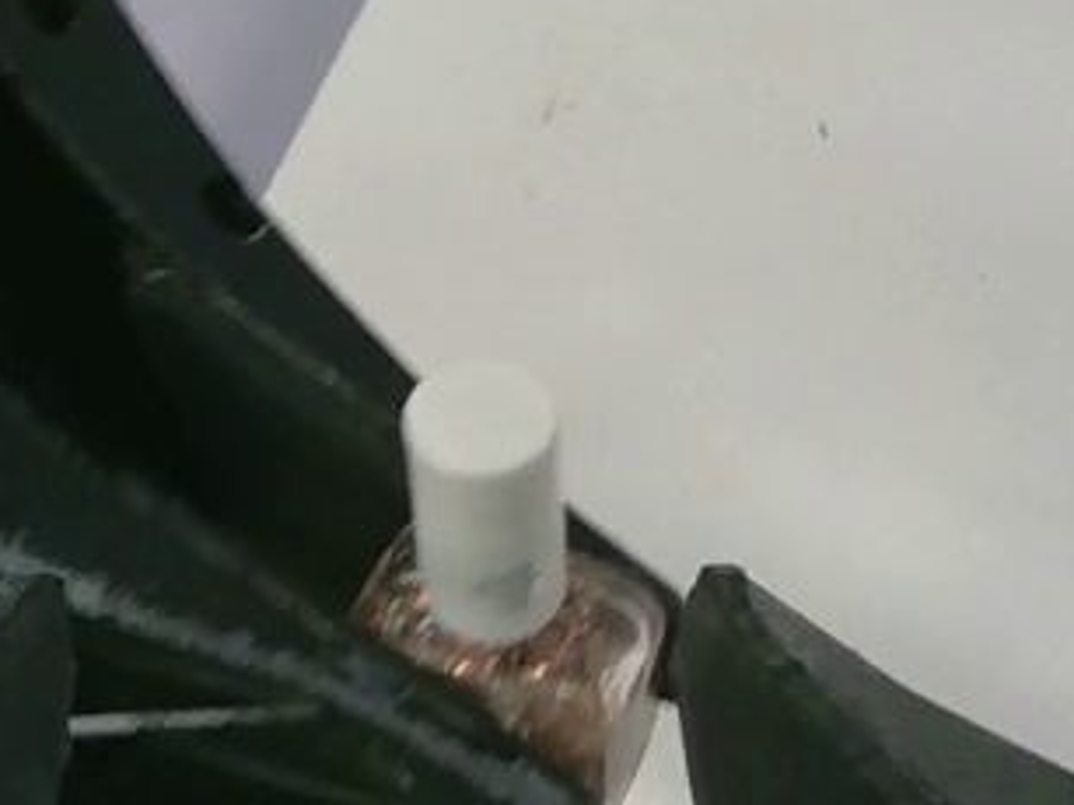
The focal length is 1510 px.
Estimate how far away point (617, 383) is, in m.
0.549
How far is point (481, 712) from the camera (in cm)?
17.2
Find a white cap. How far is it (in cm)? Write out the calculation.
Pixel: (477, 421)
Edge pixels: (410, 510), (560, 495)
Size in pixels = √((560 - 410)² + (510 - 495)²) = 151 px
Actual size ≈ 1.5 cm
Distance from the camera = focal length × actual size / size in pixels = 1510 × 1.5 / 151 = 15.0 cm
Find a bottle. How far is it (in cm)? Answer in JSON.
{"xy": [484, 603], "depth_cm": 16.3}
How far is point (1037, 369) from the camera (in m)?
0.441
